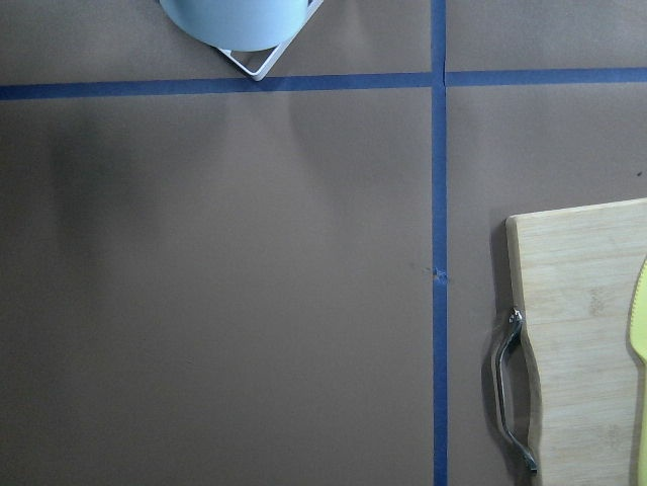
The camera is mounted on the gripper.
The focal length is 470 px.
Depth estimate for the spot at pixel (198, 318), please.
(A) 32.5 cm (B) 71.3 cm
A
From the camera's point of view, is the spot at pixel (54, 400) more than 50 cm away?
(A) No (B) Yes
A
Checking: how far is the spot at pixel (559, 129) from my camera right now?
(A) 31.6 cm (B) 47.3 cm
A
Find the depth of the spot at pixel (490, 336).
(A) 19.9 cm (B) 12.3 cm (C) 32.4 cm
C
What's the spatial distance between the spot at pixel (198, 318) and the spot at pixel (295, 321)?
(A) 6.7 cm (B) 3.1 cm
A
